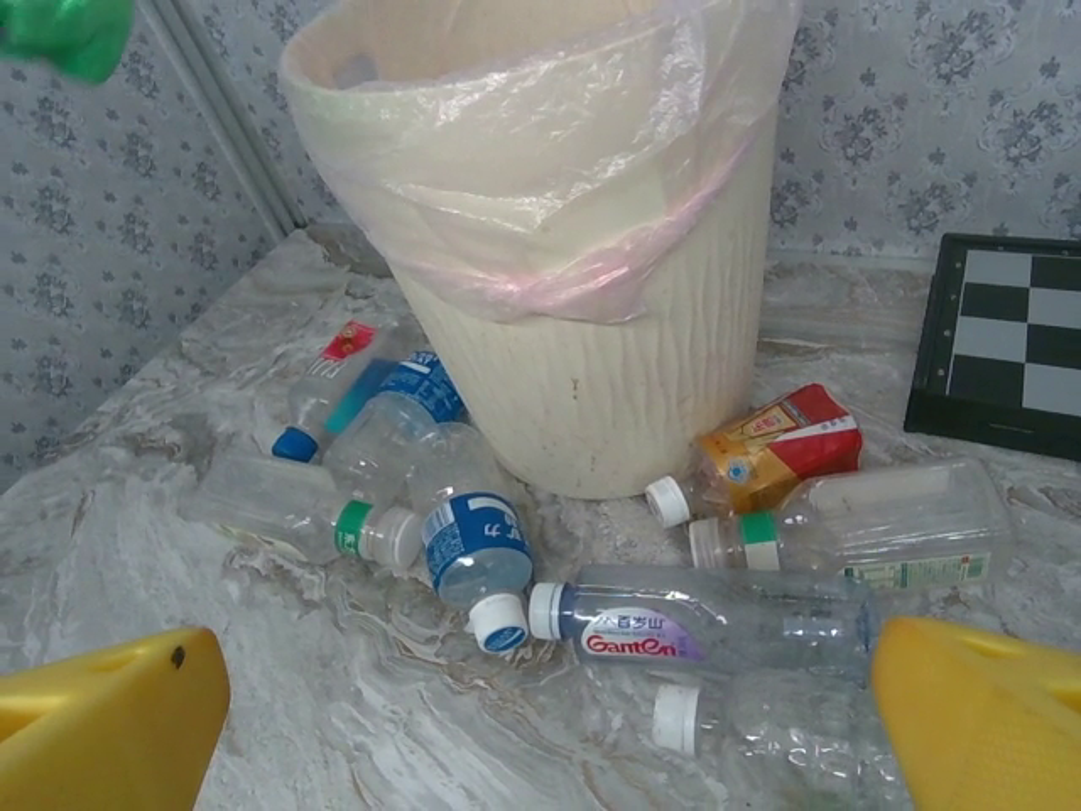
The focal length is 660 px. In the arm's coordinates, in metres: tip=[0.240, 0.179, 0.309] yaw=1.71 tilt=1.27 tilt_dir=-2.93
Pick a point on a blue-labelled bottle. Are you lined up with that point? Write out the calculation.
Blue-labelled bottle: pixel (478, 556)
Spot straight below the gripper: below the picture
Error right in the picture ≈ -0.094 m
Error up in the picture ≈ 0.179 m
Picture right, in the arm's axes = (cos(yaw), sin(yaw)) = (cos(1.71), sin(1.71)) = (-0.139, 0.990)
Picture up, in the arm's axes = (-sin(yaw), cos(yaw)) = (-0.990, -0.139)
Move = error right × picture right + error up × picture up = -0.094 × (-0.139, 0.990) + 0.179 × (-0.990, -0.139) = (-0.164, -0.118) m
New position = tip + move = (0.240, 0.179) + (-0.164, -0.118) = (0.076, 0.061) m
Distance to move = √((-0.164)² + (-0.118)²) = 0.202 m
Lined up (within 0.02 m)? 0.202 ≥ 0.02, so no
